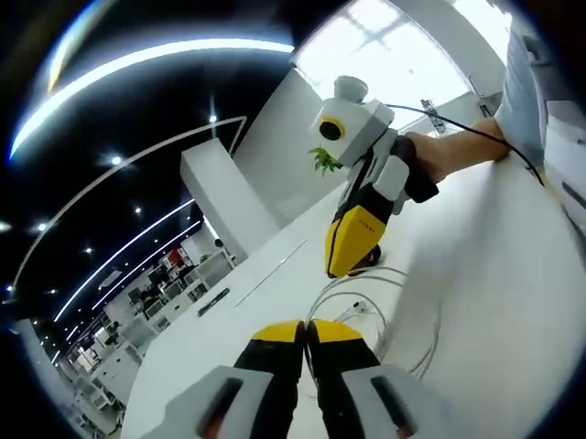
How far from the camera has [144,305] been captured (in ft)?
9.237

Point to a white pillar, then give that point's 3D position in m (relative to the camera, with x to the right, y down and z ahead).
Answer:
(225, 197), at (-1.156, -0.510, 2.723)

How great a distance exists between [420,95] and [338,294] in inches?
88.40

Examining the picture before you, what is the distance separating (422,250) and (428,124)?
207.2 centimetres

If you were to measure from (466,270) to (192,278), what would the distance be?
148.25 inches

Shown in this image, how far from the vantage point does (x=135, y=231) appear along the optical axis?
3.472 m

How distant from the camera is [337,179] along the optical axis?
102.55 inches

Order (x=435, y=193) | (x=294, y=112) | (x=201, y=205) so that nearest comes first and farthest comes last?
1. (x=435, y=193)
2. (x=294, y=112)
3. (x=201, y=205)

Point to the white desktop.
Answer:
(494, 274)

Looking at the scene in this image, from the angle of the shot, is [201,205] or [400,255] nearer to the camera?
[400,255]

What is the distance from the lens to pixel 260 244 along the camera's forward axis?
2.895 metres

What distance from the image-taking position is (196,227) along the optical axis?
4747 mm

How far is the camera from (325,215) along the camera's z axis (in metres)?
0.776

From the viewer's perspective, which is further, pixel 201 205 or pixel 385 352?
pixel 201 205

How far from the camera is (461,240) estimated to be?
147 mm

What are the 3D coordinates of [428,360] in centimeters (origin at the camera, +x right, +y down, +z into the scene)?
(7.7, 7.9, 8.0)

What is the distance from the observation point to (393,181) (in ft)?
0.403

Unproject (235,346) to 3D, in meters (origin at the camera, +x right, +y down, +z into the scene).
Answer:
(-0.101, 0.173, 0.242)

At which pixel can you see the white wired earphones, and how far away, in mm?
(361, 307), 175 mm

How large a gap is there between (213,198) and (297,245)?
8.012 feet
